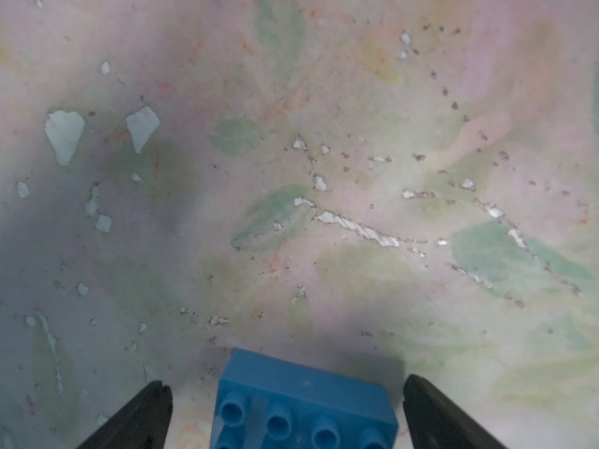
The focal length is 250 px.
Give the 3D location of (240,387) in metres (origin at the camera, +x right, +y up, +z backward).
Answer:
(-0.020, -0.053, -0.083)

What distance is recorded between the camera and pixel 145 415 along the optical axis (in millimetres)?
71

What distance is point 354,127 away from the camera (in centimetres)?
9.1

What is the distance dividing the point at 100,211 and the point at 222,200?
52mm

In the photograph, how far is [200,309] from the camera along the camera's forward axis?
100mm

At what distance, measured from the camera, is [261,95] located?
92 mm

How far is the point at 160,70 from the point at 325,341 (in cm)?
11.4

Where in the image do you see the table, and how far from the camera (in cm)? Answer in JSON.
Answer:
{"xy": [323, 116], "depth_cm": 9.2}

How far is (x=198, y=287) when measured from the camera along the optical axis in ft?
0.325

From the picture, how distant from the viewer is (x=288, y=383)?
8.8cm

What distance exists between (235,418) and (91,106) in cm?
12.1

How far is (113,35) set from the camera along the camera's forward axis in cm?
9.4

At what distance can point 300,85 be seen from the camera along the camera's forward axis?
9.1cm

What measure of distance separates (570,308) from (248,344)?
0.116 m

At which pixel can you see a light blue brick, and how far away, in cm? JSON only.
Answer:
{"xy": [304, 405], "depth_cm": 8.2}

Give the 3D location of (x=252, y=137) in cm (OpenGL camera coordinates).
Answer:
(-1.8, 3.0, -9.4)
